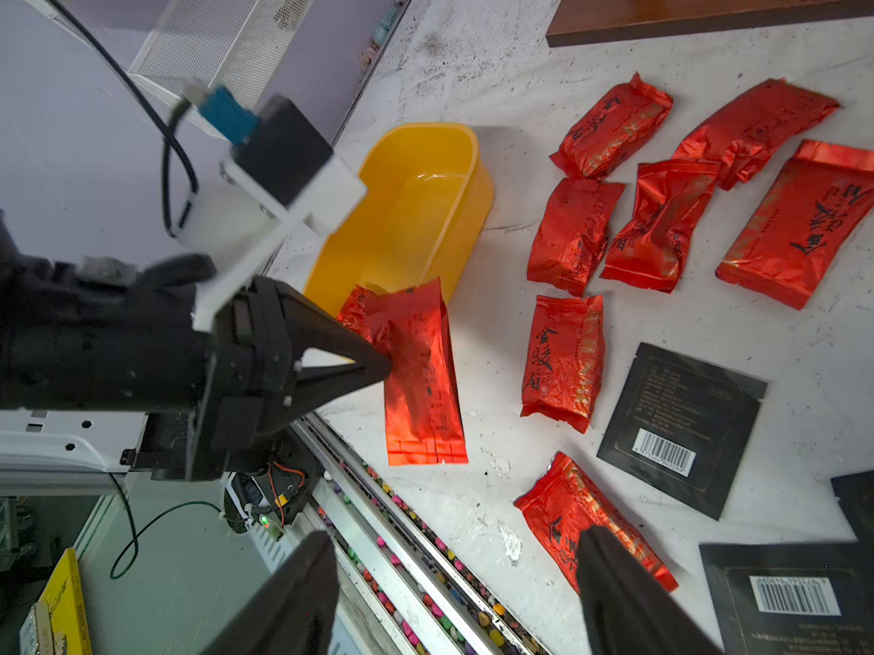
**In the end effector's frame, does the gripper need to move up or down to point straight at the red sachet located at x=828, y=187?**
Up.

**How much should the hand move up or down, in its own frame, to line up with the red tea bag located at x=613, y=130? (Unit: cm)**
8.6 cm up.

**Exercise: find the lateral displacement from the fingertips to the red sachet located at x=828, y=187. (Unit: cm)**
24.2 cm to the right.

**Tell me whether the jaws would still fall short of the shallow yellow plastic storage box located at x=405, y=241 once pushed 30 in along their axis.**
No.

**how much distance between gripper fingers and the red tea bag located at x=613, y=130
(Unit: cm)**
Roughly 34.8 cm.

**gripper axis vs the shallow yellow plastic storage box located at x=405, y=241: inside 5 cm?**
No.

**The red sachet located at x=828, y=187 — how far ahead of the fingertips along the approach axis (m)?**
Roughly 0.200 m.

